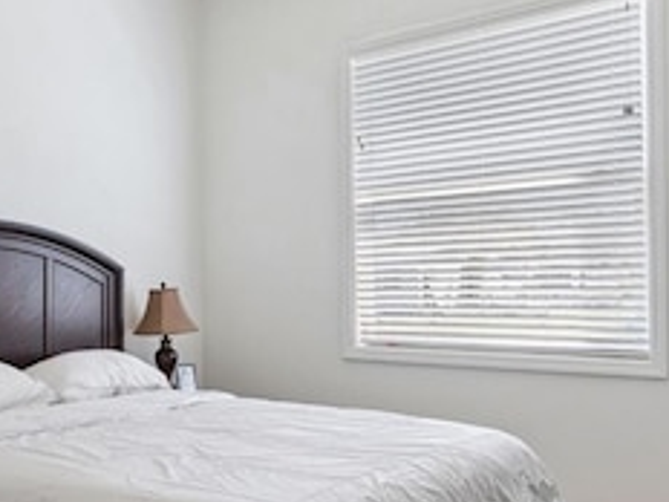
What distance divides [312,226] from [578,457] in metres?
1.59

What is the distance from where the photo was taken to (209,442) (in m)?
2.32

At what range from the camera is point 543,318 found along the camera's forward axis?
3.62 m

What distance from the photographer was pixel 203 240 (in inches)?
180

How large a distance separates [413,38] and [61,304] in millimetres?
2019

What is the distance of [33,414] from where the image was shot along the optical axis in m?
2.59

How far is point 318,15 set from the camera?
4226 millimetres

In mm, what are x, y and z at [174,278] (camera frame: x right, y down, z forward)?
(-888, 150, 4347)

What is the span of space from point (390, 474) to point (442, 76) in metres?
2.30

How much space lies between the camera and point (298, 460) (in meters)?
2.12

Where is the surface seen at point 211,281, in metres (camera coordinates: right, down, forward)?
(-0.71, 0.17, 4.53)

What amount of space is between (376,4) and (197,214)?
56.7 inches

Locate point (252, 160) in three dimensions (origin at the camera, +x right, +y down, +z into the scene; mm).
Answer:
(-472, -487, 4423)

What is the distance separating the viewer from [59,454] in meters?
2.08

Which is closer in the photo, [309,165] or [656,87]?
[656,87]

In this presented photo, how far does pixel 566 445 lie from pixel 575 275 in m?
0.69

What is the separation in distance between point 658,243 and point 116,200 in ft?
7.74

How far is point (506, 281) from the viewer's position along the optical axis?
3711 millimetres

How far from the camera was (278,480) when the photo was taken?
6.25ft
